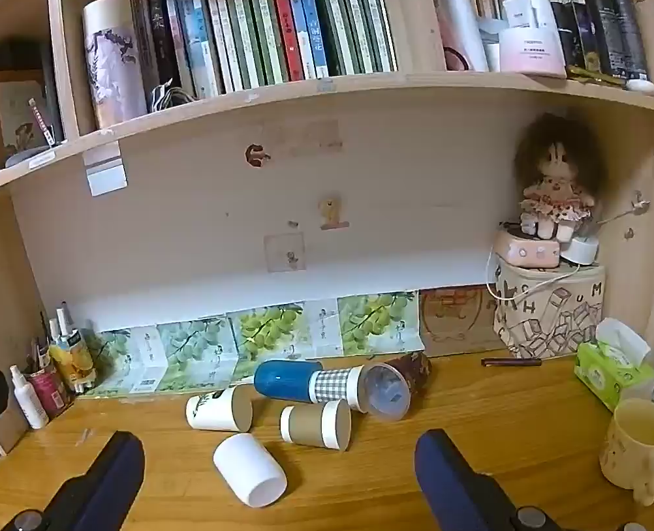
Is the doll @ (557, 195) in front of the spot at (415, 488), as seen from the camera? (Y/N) N
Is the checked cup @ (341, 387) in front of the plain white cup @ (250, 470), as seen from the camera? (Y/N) N
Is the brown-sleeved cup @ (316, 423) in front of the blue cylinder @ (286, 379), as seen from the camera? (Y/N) Y
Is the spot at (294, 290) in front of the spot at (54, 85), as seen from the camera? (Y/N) N
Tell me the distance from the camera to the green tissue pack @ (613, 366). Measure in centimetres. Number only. 49
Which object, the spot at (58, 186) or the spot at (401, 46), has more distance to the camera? spot at (58, 186)
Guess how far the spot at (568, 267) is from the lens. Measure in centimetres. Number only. 64
